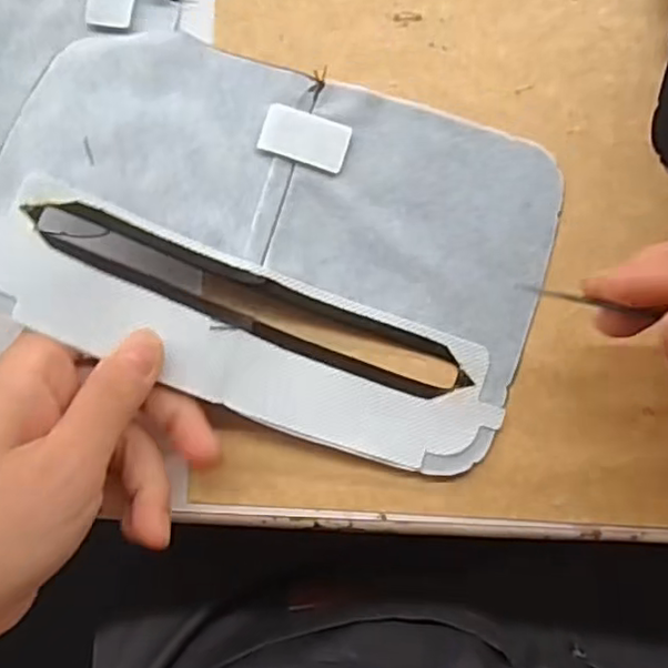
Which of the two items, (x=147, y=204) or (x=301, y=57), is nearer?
(x=147, y=204)

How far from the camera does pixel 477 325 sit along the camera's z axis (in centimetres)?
26.8

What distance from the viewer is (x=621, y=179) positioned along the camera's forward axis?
275 millimetres

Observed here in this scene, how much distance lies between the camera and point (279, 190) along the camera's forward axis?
10.49 inches

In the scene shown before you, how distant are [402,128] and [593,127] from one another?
0.072m

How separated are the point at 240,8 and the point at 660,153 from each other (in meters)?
0.170

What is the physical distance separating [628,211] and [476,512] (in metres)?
0.126

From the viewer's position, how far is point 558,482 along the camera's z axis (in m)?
0.262

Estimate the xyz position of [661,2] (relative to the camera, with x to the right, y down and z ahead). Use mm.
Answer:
(122, -124, 276)

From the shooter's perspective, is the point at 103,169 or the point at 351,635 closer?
the point at 103,169

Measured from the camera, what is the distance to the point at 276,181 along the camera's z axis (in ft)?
0.877

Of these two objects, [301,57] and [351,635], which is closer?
[301,57]

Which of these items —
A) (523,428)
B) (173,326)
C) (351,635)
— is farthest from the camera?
(351,635)

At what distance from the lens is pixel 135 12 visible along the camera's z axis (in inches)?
10.83

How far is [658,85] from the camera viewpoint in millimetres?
276

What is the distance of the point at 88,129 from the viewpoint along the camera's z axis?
247mm

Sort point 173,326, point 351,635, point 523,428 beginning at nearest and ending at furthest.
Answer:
point 173,326 → point 523,428 → point 351,635

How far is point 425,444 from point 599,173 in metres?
0.122

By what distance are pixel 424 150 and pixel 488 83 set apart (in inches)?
1.42

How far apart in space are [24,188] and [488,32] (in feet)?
0.597

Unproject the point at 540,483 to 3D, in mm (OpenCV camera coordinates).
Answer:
(75, 55, 262)

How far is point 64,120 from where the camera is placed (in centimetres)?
24.5

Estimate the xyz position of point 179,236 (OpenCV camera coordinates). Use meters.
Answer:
(-0.056, -0.035, 0.250)
